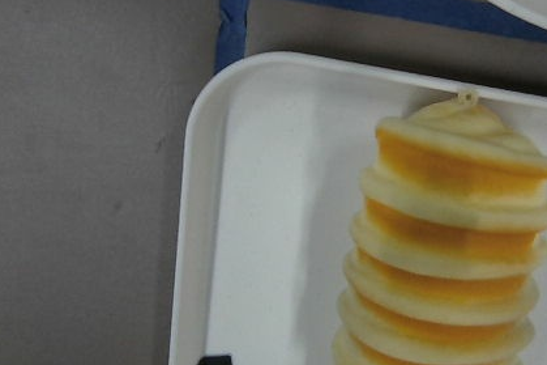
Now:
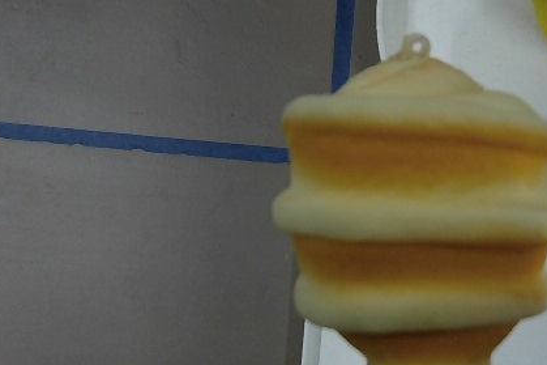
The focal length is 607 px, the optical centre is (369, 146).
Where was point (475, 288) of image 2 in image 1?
moved
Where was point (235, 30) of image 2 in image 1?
out of view
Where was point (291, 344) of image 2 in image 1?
[153, 303]
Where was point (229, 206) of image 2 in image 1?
[42, 43]
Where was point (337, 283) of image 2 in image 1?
moved
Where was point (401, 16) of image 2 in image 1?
out of view
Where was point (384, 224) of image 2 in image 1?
moved
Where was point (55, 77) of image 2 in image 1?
out of view
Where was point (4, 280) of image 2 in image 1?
out of view
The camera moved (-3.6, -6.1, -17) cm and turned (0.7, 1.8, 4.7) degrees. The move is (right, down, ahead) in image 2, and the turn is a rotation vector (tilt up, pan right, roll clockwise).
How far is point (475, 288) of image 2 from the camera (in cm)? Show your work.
Same point in image 1: it moved, so can't triangulate
Estimated depth ≈ 11.6 cm
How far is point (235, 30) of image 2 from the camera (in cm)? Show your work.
Same point in image 1: out of view, so can't triangulate
Estimated depth ≈ 34.7 cm
